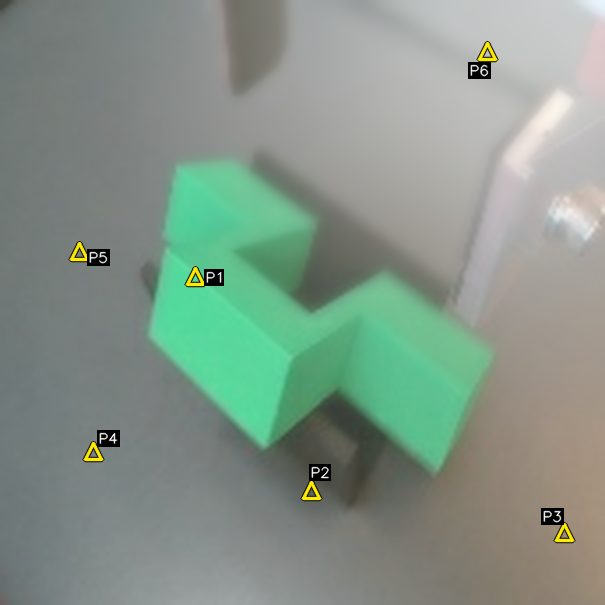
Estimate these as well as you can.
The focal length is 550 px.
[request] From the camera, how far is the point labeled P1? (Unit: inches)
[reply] 8.0 inches
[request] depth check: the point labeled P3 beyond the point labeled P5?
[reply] no
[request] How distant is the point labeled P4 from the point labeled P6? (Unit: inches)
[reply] 11.9 inches
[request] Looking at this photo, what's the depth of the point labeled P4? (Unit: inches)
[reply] 11.0 inches
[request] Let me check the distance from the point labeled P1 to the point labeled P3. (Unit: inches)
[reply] 7.2 inches
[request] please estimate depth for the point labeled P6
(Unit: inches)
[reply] 14.2 inches
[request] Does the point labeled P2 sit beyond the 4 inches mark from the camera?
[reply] yes
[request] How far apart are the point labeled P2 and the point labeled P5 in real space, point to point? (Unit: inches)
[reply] 7.0 inches
